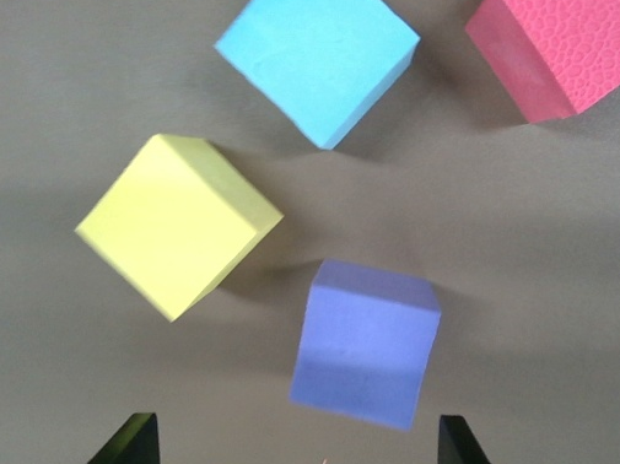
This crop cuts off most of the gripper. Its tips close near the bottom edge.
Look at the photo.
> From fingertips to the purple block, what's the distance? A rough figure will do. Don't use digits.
Six centimetres
